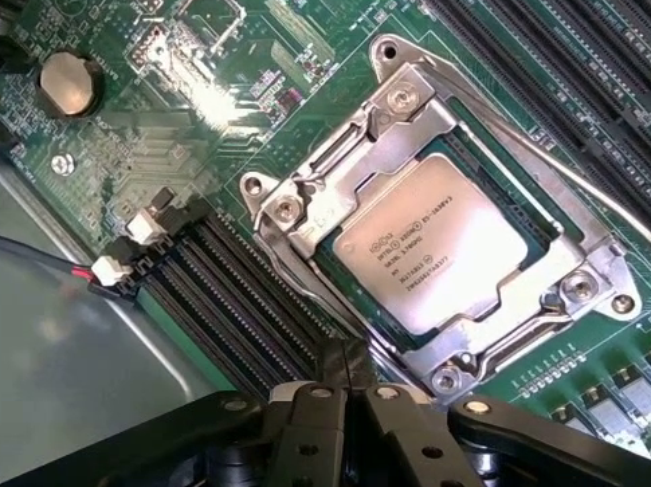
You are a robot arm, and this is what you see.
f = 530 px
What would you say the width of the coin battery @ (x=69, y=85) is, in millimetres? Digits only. 23
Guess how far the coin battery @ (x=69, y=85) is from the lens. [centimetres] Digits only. 16.9
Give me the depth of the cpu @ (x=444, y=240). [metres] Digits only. 0.145
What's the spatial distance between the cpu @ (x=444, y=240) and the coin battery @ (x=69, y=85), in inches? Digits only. 5.0
